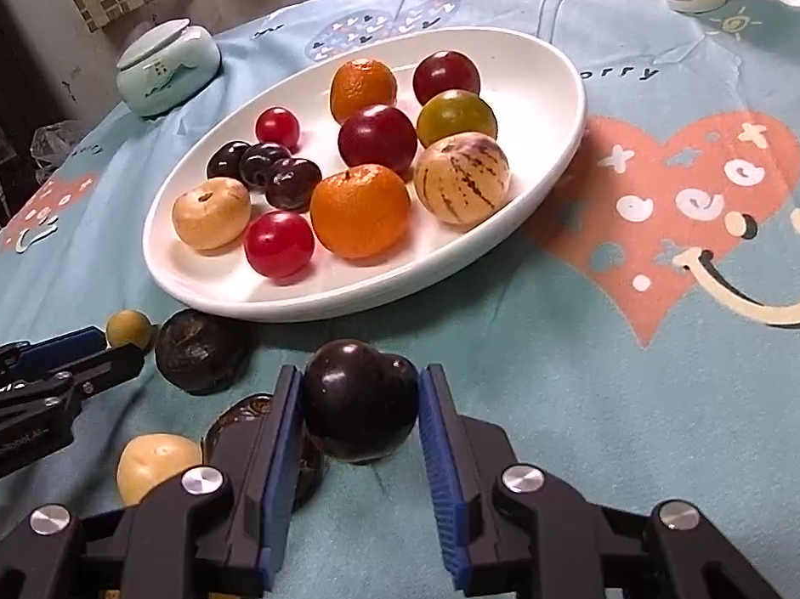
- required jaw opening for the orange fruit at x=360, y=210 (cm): 4.5
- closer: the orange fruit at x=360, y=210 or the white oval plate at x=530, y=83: orange fruit
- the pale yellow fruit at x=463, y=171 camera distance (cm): 20.6
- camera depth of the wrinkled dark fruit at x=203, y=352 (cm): 21.8
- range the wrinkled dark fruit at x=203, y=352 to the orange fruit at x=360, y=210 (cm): 9.2
